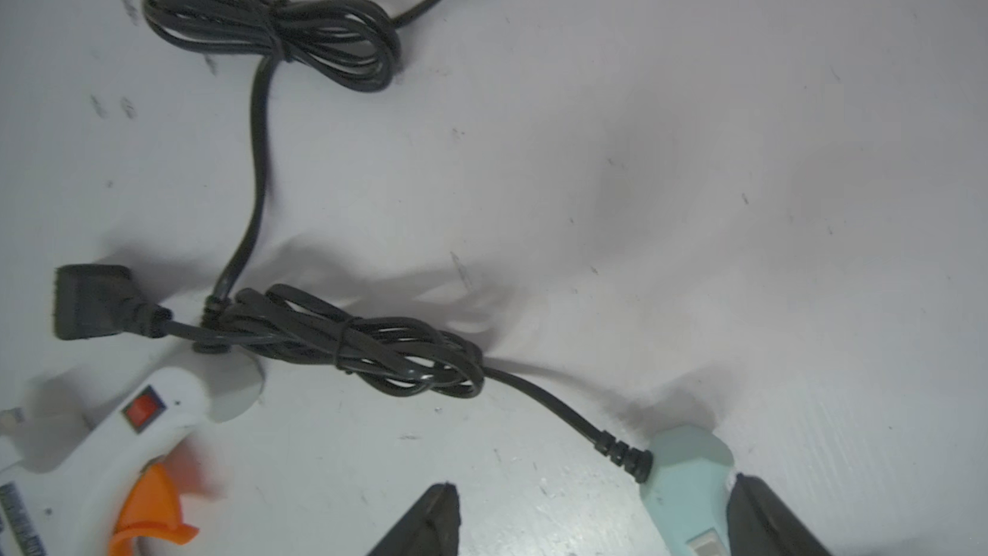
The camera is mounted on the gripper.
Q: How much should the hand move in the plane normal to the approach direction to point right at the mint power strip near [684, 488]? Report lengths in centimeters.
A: Right: 3.8 cm, then down: 3.6 cm.
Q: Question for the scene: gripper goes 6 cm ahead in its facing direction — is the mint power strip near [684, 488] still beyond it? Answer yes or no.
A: No.
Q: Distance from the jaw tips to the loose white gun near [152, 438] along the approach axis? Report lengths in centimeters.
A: 3.9 cm.
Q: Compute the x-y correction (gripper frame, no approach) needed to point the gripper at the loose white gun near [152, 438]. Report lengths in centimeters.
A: Left: 15.1 cm, then down: 3.0 cm.
